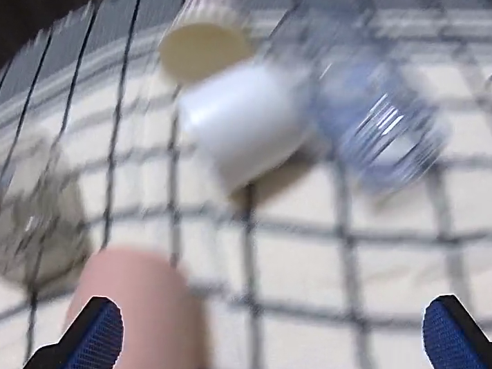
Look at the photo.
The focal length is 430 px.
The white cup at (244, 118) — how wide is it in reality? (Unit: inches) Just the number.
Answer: 2.4
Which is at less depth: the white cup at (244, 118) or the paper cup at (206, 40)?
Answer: white cup
